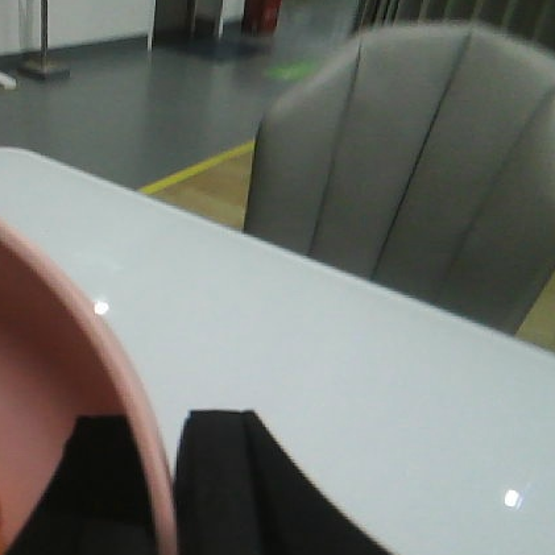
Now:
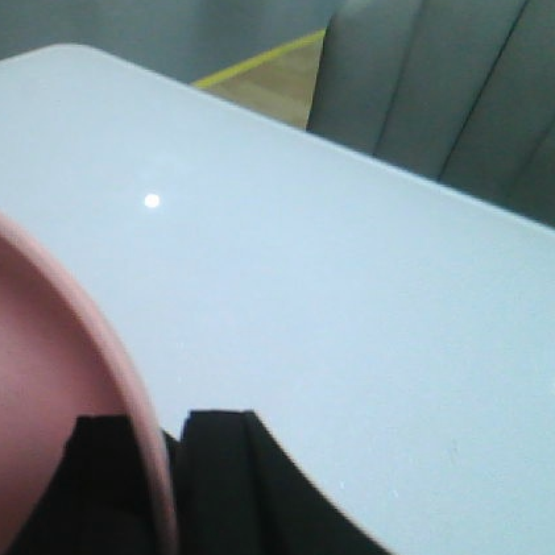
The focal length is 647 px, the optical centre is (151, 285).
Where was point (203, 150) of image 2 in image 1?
[138, 249]
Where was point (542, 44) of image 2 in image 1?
[458, 146]
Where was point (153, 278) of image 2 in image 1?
hidden
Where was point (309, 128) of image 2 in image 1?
[245, 229]
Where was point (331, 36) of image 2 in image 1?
[261, 140]
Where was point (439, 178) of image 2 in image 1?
[372, 277]
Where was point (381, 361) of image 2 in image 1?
[324, 463]
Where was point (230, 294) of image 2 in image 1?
[165, 396]
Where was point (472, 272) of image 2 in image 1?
[409, 365]
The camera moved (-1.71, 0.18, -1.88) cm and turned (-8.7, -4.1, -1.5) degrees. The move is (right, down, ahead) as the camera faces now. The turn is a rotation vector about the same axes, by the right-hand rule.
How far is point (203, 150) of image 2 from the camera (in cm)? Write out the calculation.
Same point in image 1: (138, 249)
Lens distortion: small
Without the rotation = (138, 249) rotated by (8.7, 4.1, 1.5) degrees = (187, 149)
Disparity in x = 187 − 203 = -16 px
Pixels from centre = 187 − 151 = 36 px
Depth = (focal length × move right − pixels from centre × move ahead) / disparity = (647 × (-1.71) − 36 × (-1.88)) / (-16) = (-1106.37 − (-67.68)) / (-16) = -1038.69 / (-16) = 64.9 cm
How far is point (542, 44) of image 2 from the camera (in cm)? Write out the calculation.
Same point in image 1: (458, 146)
Lens distortion: small
Without the rotation = (458, 146) rotated by (8.7, 4.1, 1.5) degrees = (538, 41)
Disparity in x = 538 − 542 = -4 px, too small to triangulate
Depth by eye ≈ 91.4 cm
